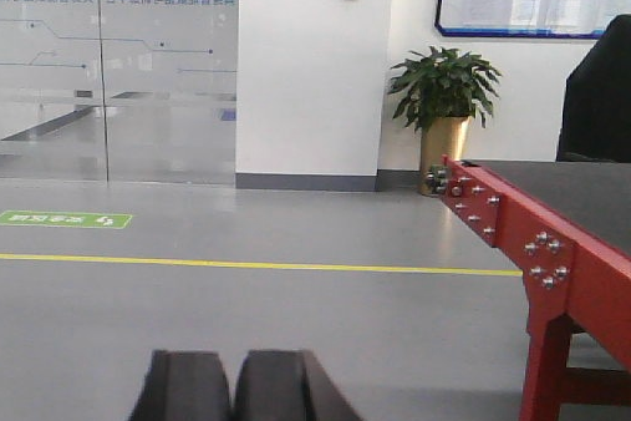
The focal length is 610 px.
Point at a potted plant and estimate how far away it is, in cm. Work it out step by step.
Location: (447, 85)
Endpoints: (397, 76), (465, 136)
Size in the image = √((465 - 397)² + (136 - 76)²) = 91 px
True size ≈ 56.9 cm
Distance from the camera = focal length × true size / size in the image = 610 × 56.9 / 91 = 381.4 cm
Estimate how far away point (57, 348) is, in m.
1.992
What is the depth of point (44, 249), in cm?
287.7
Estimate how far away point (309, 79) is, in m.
3.848
